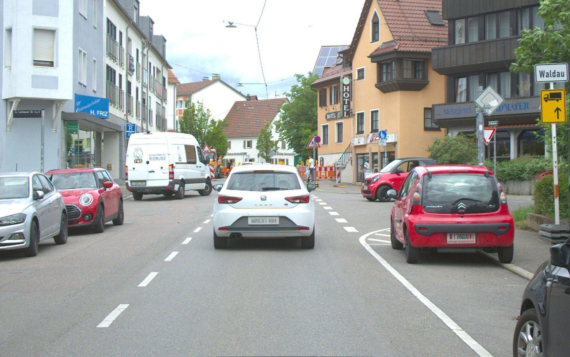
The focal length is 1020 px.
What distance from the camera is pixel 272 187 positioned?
16.4 metres

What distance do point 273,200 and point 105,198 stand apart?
705 centimetres

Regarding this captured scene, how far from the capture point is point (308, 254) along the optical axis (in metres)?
16.6

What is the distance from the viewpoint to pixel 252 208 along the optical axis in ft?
53.8

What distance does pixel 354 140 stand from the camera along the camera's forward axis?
7216 cm

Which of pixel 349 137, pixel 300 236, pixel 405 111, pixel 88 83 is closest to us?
pixel 300 236

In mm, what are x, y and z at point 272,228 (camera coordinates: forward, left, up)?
(16330, 178, -858)

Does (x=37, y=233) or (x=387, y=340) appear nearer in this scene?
(x=387, y=340)

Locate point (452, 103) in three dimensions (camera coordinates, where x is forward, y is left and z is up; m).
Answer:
(50.62, -8.45, 3.50)

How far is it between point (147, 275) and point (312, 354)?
583 centimetres

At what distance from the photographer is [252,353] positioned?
26.6ft

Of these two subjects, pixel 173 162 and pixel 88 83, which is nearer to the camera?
pixel 173 162

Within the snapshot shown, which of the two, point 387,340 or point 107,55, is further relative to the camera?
point 107,55

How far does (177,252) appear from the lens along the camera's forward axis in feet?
55.3

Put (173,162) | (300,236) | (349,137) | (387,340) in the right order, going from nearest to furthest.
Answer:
1. (387,340)
2. (300,236)
3. (173,162)
4. (349,137)

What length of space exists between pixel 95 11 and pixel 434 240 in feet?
115

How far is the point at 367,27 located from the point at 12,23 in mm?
27683

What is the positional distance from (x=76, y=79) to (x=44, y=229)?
23217 mm

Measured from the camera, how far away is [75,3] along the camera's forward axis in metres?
39.6

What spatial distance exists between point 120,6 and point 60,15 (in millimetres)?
23236

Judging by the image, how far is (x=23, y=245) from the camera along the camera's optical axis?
16.4 meters

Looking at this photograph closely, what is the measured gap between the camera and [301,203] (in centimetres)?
1644

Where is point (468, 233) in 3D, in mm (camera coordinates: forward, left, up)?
(14868, -2707, -851)
